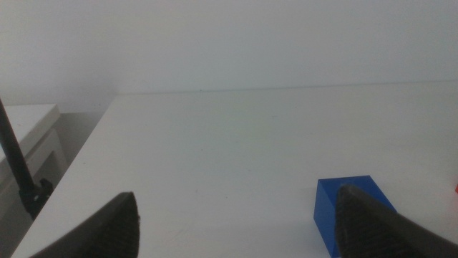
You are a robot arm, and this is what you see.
**State the distance between the gripper fingertips and the dark stand at <17, 172>. Give it in meters. Roughly is fine.**
0.42

